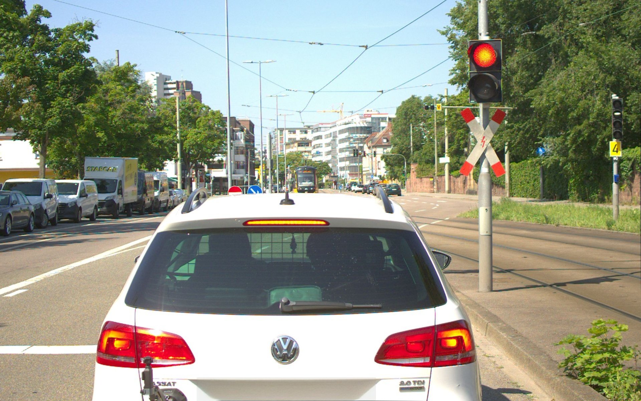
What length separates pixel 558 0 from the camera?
55.8 meters

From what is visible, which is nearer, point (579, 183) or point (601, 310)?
point (601, 310)

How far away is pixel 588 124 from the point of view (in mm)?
52565

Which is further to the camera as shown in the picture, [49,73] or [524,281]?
[49,73]

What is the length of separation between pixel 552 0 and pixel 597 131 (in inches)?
285

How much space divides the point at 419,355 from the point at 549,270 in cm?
1319

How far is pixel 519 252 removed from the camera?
21.6 meters

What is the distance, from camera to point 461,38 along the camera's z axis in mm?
62909

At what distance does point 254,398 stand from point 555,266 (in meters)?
14.0

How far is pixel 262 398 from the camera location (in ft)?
14.6

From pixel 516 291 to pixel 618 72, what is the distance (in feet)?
131

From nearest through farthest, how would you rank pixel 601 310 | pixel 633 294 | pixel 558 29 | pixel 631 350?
1. pixel 631 350
2. pixel 601 310
3. pixel 633 294
4. pixel 558 29

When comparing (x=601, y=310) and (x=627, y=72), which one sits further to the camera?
(x=627, y=72)

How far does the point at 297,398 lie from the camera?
4.44 metres

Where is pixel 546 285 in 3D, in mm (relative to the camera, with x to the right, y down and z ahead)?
(2984, 1154, 14976)

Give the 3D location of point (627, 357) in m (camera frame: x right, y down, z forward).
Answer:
(2.17, 1.12, 8.02)

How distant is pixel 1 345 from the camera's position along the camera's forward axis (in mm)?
10710

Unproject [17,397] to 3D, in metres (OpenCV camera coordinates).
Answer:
(-2.13, 1.41, 8.10)

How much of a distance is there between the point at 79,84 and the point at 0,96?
38.5 feet

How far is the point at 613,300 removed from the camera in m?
12.9

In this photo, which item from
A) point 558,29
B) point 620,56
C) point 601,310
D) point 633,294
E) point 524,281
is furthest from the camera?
point 558,29

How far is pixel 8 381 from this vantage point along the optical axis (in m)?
8.78

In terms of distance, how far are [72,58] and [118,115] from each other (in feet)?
33.5
